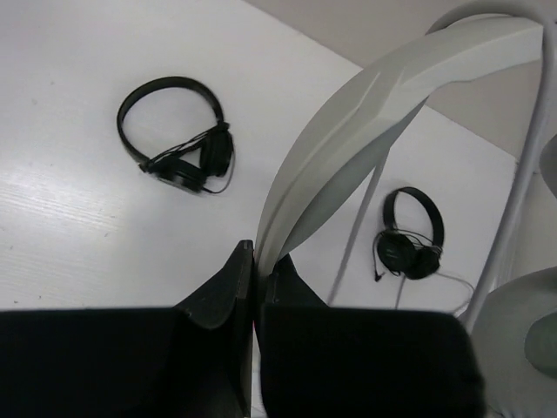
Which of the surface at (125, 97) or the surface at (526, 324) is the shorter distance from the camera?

surface at (526, 324)

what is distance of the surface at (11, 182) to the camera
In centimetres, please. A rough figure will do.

43

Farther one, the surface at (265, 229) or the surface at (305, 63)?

surface at (305, 63)

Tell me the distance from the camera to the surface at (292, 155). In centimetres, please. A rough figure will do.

11

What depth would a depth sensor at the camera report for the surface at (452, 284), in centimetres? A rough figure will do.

73

